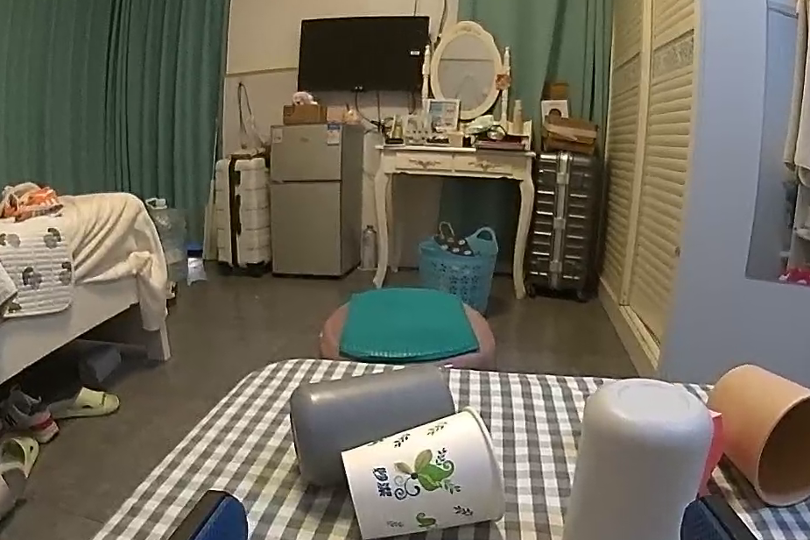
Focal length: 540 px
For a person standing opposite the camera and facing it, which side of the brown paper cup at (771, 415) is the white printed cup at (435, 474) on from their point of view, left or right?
right
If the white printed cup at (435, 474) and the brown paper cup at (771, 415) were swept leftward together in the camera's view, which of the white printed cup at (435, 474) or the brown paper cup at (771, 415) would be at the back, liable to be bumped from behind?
the brown paper cup
